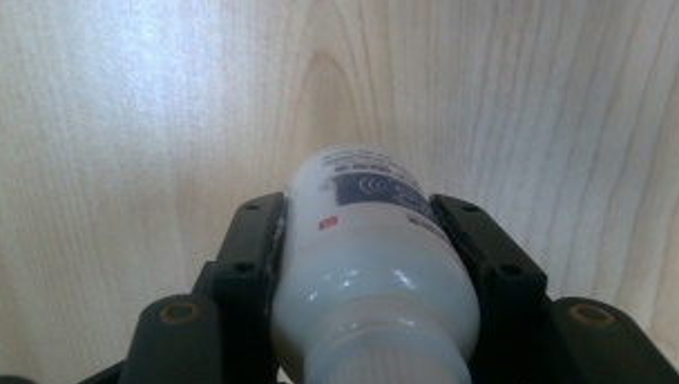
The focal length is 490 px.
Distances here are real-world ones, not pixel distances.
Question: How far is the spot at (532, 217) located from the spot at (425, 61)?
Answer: 6.2 cm

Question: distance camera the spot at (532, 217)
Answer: 15.9 cm

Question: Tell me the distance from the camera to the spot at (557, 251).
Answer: 16.4 cm

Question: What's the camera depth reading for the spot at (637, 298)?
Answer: 17.4 cm

